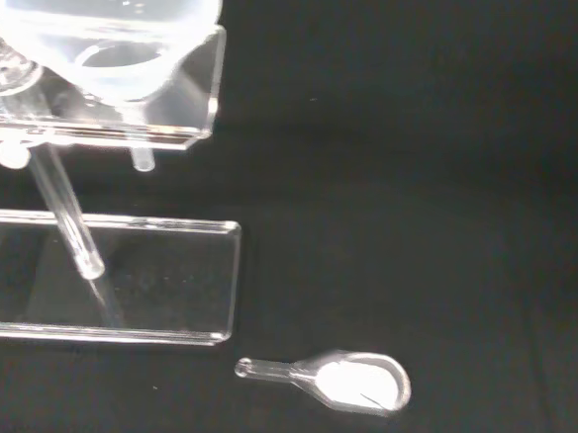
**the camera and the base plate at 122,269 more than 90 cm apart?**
no

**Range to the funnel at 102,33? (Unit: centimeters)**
26.8 cm

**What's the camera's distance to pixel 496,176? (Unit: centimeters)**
49.6 cm

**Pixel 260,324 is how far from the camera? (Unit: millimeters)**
408 mm

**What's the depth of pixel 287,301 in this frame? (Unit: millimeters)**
419 mm

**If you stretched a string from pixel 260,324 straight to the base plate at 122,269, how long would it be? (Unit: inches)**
4.2 in

